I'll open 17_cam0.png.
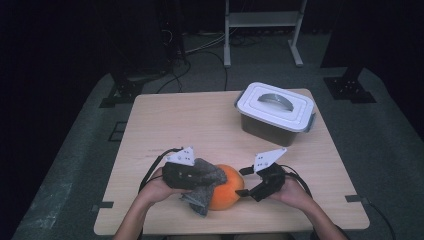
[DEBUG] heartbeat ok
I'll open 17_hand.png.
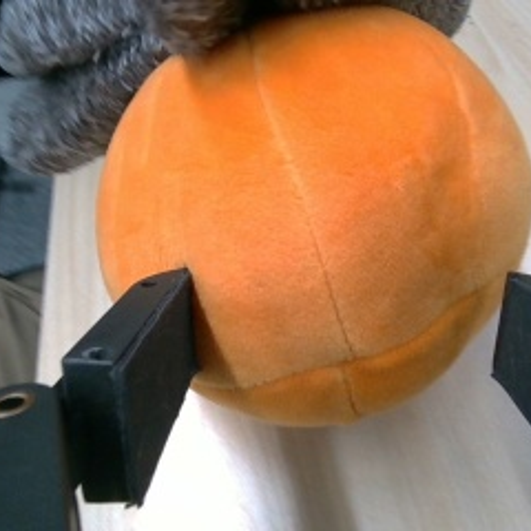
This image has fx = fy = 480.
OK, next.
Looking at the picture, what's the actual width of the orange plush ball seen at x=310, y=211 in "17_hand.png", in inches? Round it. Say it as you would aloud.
four inches
